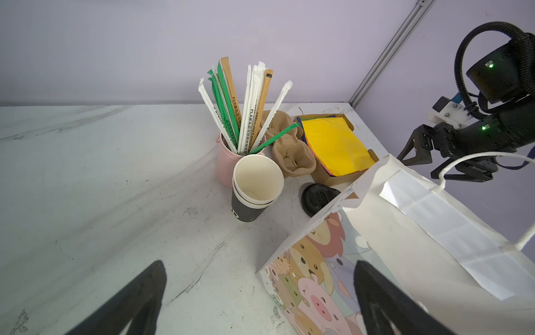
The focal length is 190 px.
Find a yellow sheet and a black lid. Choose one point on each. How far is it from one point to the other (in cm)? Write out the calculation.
Yellow sheet: at (335, 144), depth: about 55.1 cm
Black lid: at (318, 194), depth: about 45.8 cm
Difference across the image: about 14.5 cm
Depth difference = 55.1 - 45.8 = 9.3 cm
Total distance = sqrt(difference across the image^2 + depth difference^2) = sqrt(14.5^2 + 9.3^2) = 17.2 cm
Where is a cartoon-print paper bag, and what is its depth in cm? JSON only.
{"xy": [376, 231], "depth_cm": 25.7}
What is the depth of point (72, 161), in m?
0.371
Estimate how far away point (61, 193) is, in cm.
33.5
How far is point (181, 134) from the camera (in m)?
0.478
